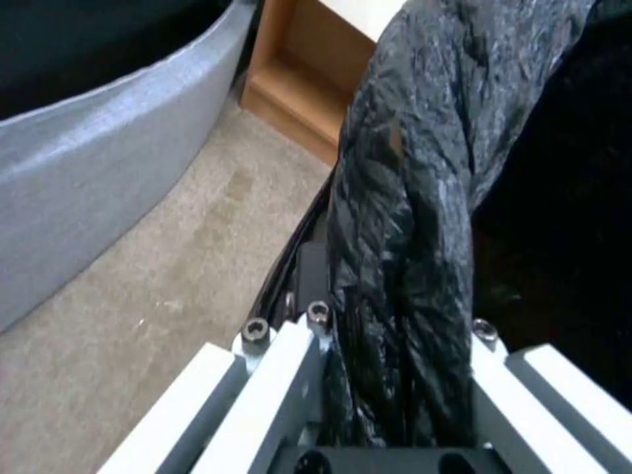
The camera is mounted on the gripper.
What's the depth of point <78, 214> in this frame?
1) 15.3 inches 2) 5.9 inches 3) 9.5 inches
Answer: 1) 15.3 inches
How distant is point <423, 97> from point <410, 230>?
1) 0.4 inches 2) 0.7 inches 3) 1.1 inches
Answer: 3) 1.1 inches
Point <390, 101> from point <78, 214>, distance?
1) 28.8 inches 2) 82.1 inches 3) 48.7 inches 4) 17.1 inches
Answer: 4) 17.1 inches
depth of point <390, 101>
1) 0.9 inches 2) 1.8 inches 3) 3.5 inches 4) 0.4 inches
Answer: 3) 3.5 inches
If you stretched a string from point <77, 263> straight to point <108, 85>, how long would it be?
1) 18.3 inches 2) 7.2 inches 3) 29.1 inches 4) 11.5 inches
Answer: 2) 7.2 inches
camera to point <183, 353> distance pls
1) 9.7 inches 2) 5.3 inches 3) 2.9 inches 4) 17.8 inches
Answer: 4) 17.8 inches
Would you say point <108, 85> sits under 7 inches away from the camera?
1) Yes 2) No
Answer: 2) No
Say which is more distant from the camera: point <77, 263> or point <423, 97>.
1) point <423, 97> 2) point <77, 263>
Answer: 2) point <77, 263>
